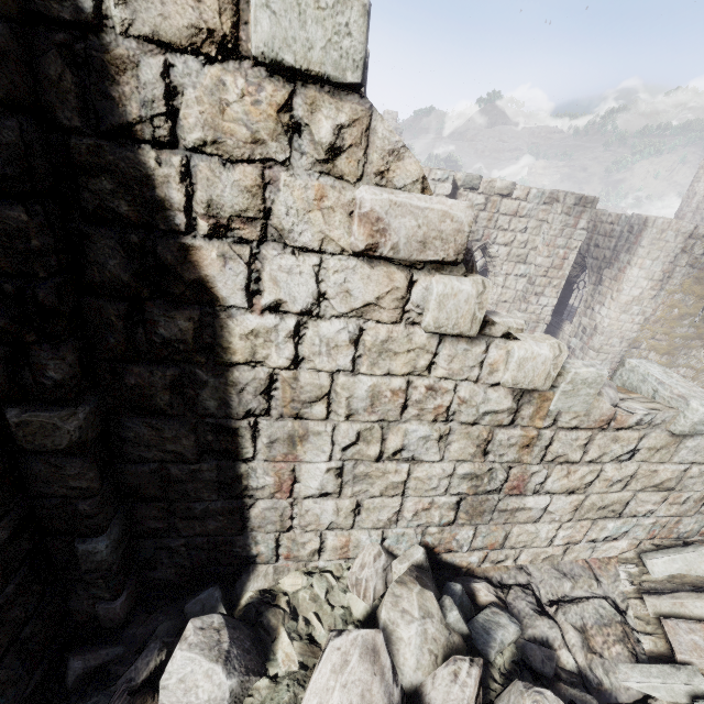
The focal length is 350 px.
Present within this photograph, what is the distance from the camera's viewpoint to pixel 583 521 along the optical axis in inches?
151

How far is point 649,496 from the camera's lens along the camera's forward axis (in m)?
3.78

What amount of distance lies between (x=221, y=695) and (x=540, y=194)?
43.8ft

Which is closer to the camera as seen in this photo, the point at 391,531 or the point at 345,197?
the point at 345,197

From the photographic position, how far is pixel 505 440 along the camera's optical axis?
10.2 ft

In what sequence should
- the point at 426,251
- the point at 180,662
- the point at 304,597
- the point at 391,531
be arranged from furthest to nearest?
the point at 391,531
the point at 304,597
the point at 180,662
the point at 426,251

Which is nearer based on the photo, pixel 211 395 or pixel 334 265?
pixel 334 265

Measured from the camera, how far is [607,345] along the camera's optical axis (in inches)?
540

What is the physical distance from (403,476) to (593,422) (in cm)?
178

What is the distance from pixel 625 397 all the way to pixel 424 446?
221 centimetres

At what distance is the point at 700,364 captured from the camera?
1435 cm

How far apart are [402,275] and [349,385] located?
2.86 feet

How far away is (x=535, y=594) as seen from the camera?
3742mm

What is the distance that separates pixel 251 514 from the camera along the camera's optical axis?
2990 millimetres

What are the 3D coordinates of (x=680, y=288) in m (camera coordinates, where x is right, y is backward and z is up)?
(12.23, -13.11, 2.36)

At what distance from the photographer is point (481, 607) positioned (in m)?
3.53

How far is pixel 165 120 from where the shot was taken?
173 centimetres

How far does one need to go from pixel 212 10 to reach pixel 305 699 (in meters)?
3.78

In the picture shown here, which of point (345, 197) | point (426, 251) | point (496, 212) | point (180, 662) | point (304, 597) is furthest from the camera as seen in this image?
point (496, 212)

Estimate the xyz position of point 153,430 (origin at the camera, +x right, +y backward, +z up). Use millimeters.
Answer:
(-1399, -2480, -554)

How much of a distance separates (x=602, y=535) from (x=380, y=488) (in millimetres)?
2895

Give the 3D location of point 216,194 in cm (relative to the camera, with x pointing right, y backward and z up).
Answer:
(-74, -191, 86)

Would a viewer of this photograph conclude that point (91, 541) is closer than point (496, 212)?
Yes
